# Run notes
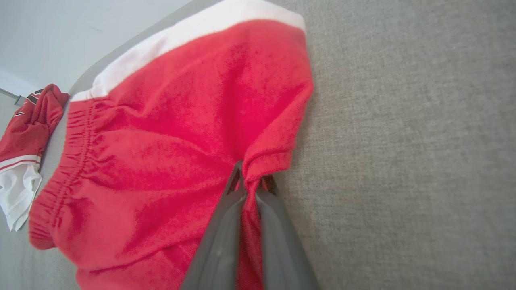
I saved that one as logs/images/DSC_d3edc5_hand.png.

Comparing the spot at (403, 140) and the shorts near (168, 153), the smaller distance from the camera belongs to the spot at (403, 140).
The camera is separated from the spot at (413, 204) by 7.5 centimetres.
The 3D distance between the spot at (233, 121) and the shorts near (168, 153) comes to 4.4 centimetres.
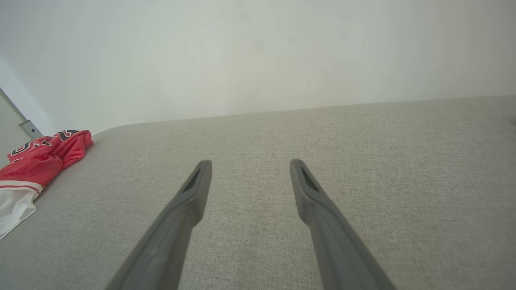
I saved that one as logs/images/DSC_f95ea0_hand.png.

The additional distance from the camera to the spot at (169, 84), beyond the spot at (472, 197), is 43.3 centimetres.
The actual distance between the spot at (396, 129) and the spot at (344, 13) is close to 29.9 centimetres.
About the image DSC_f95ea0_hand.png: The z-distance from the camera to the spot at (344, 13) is 39.1 centimetres.
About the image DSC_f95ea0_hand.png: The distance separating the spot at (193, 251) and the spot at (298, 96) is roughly 44.9 centimetres.
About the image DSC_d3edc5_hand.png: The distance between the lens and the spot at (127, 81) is 13.1 centimetres.
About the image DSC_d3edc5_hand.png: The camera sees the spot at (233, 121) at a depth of 11.3 centimetres.
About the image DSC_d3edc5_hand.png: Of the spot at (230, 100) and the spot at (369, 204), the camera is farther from the spot at (230, 100).
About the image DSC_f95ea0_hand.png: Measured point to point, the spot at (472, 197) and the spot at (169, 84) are 66.6 centimetres apart.
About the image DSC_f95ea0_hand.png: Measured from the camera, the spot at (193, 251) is 16.8 centimetres away.
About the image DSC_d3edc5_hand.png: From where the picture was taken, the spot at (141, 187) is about 12.5 centimetres away.
